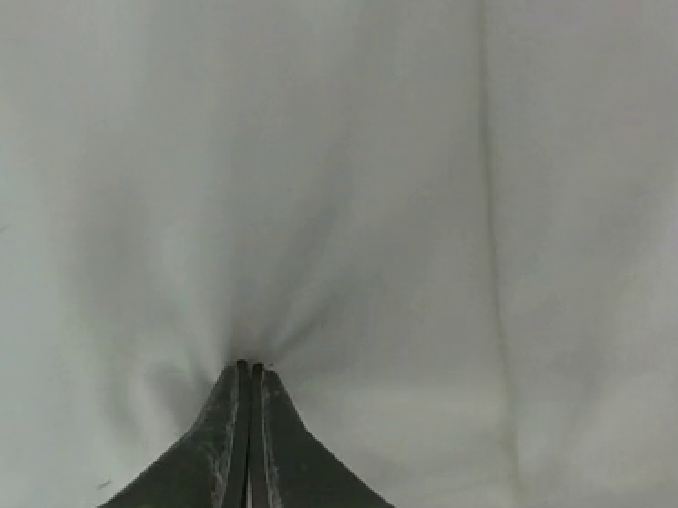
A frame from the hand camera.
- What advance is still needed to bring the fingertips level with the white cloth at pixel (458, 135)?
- 0.031 meters.
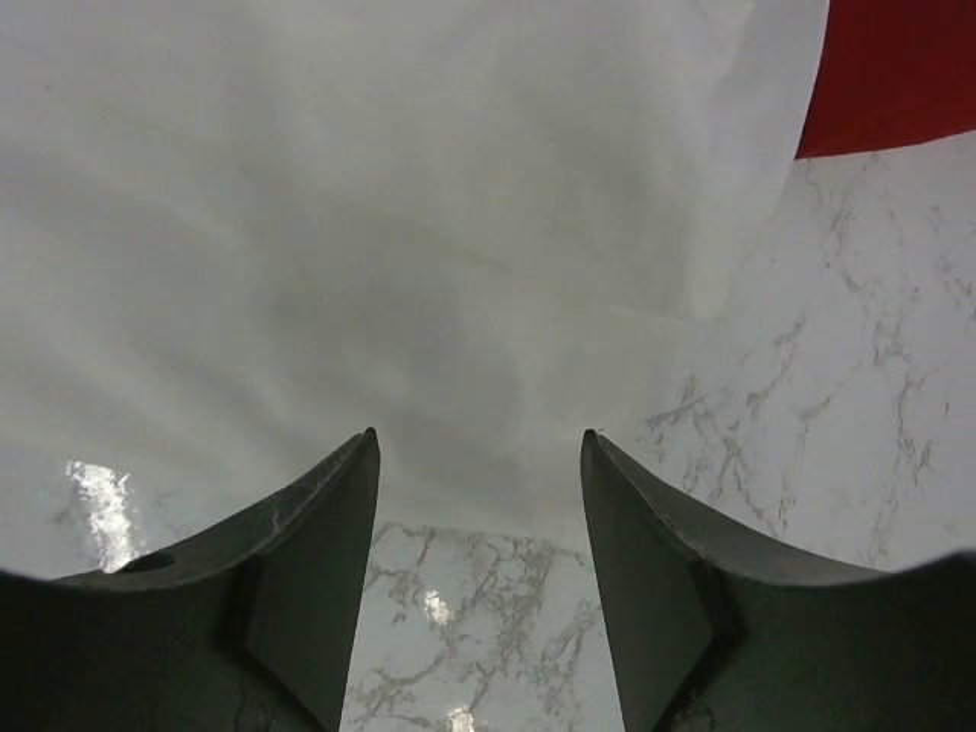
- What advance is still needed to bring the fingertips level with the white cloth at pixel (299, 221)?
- 0.060 meters.
